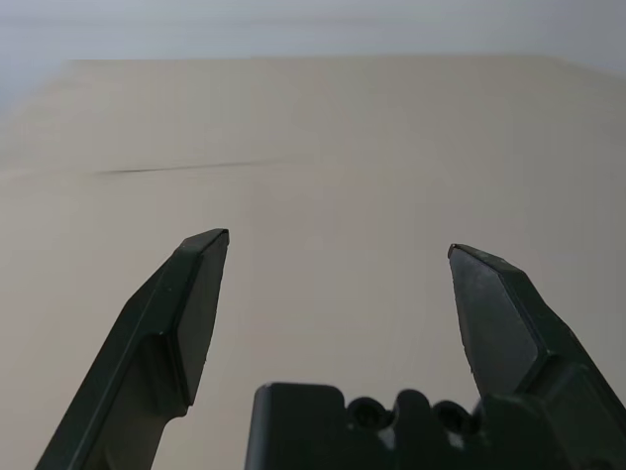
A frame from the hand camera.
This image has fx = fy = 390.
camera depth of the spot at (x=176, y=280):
8.9 cm
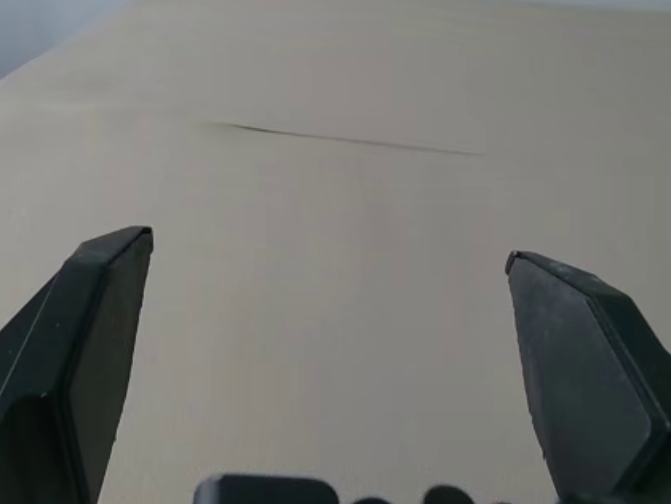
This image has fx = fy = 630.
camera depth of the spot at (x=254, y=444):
19.9 cm
